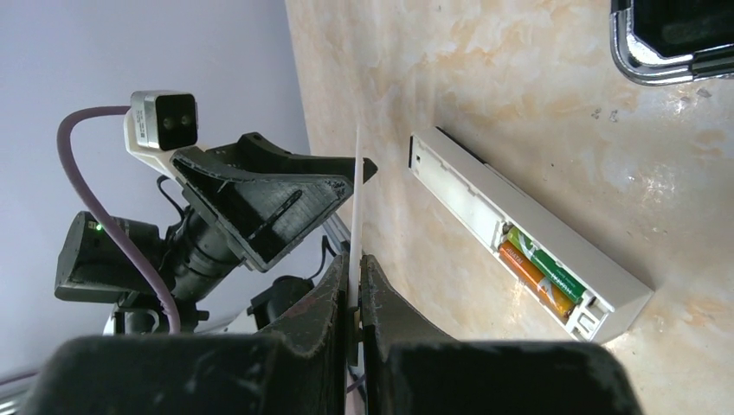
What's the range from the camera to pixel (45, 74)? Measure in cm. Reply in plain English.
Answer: Approximately 52.4 cm.
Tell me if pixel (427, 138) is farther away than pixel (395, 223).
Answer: No.
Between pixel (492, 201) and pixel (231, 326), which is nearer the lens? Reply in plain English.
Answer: pixel (492, 201)
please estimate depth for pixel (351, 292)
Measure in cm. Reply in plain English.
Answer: Close to 10.8 cm.
